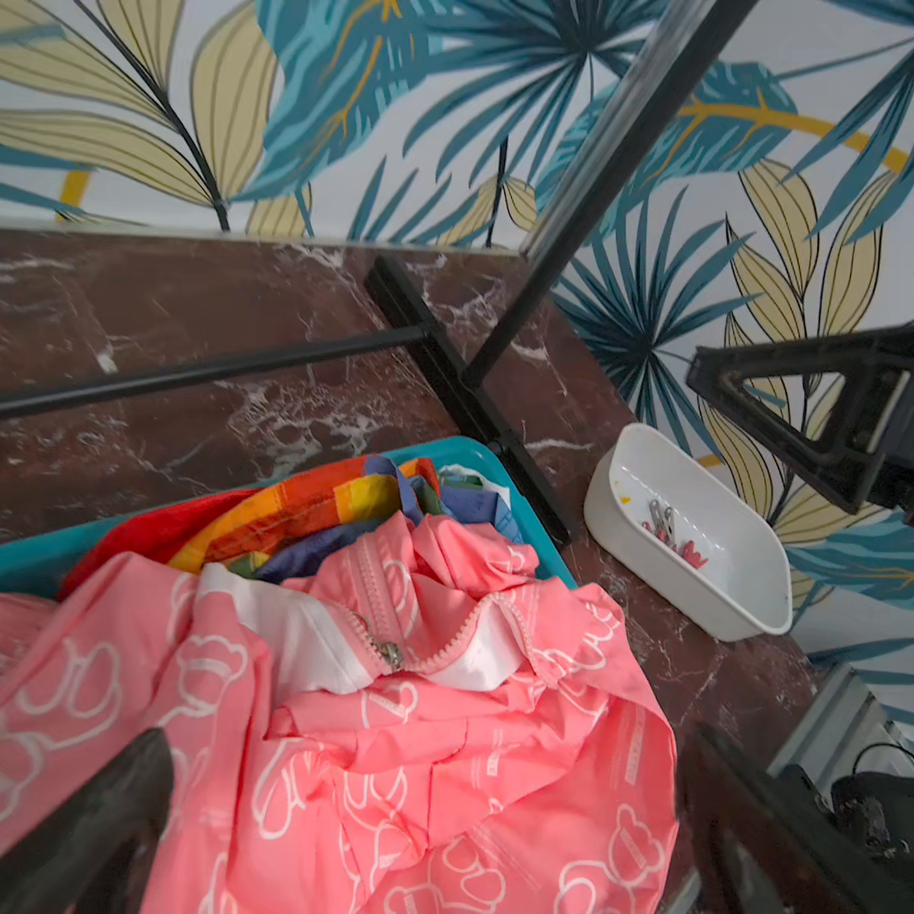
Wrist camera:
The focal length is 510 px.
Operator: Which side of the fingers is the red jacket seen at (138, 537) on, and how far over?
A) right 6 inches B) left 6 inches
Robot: B
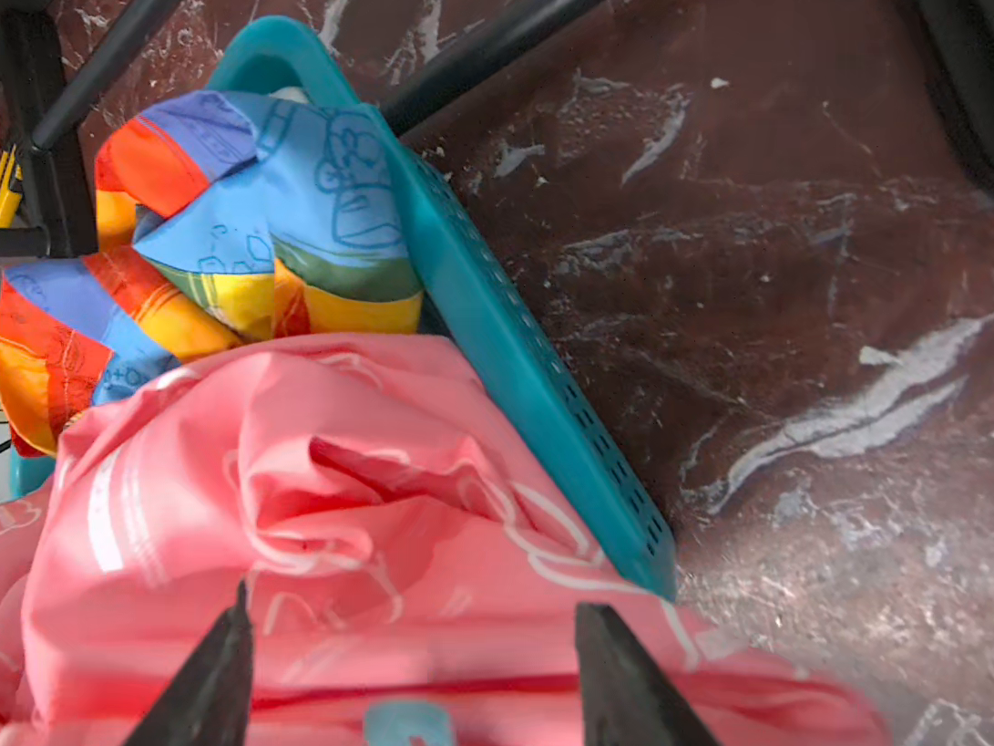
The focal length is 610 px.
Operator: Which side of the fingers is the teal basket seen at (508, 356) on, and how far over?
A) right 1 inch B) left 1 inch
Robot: A
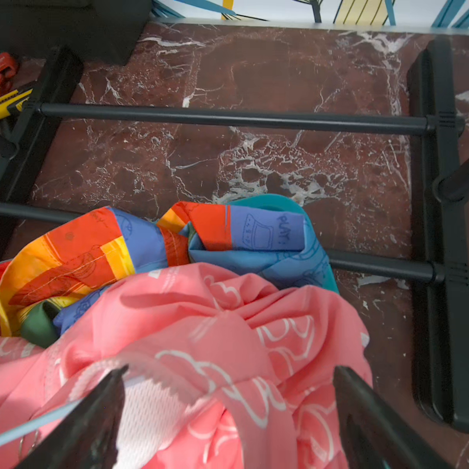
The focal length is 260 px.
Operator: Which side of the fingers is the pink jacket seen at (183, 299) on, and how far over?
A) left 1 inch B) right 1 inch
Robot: A
